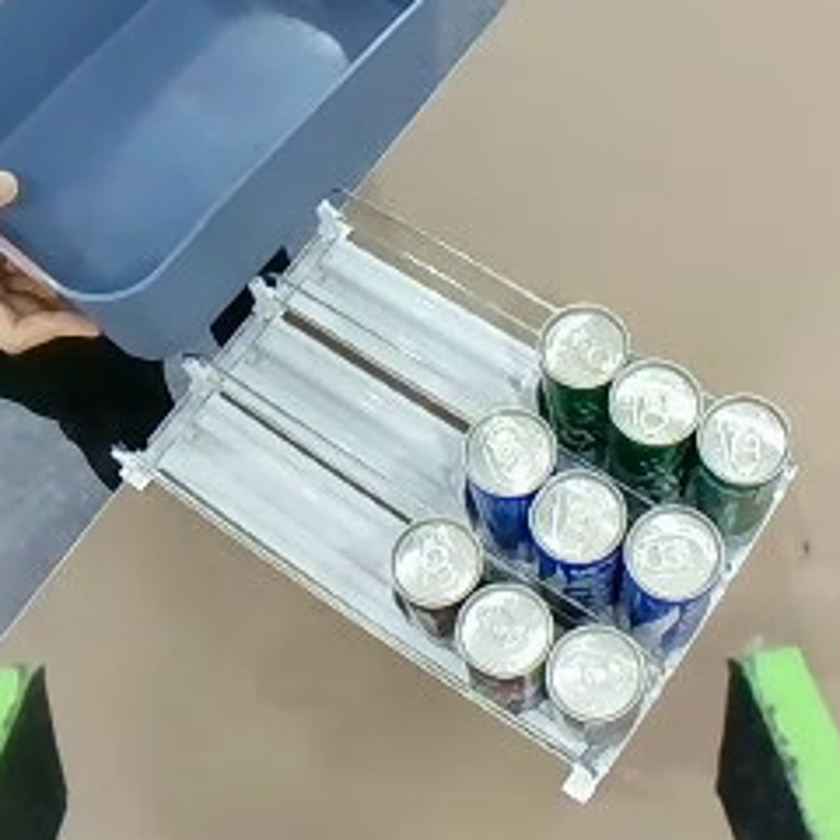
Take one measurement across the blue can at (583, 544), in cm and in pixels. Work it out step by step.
Physical size: about 4.6 cm
Edge pixels: (533, 544), (621, 544)
Apparent size = 621 - 533 = 88 px
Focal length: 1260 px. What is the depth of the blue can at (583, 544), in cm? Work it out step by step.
Distance from the camera = focal length * physical size / apparent size = 1260 * 4.6 / 88 = 65.9 cm
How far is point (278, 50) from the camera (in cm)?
75.8
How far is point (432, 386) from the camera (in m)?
0.848
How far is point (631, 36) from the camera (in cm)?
96.6
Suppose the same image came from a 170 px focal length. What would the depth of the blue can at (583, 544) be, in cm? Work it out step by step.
Distance from the camera = focal length * physical size / apparent size = 170 * 4.6 / 88 = 8.9 cm
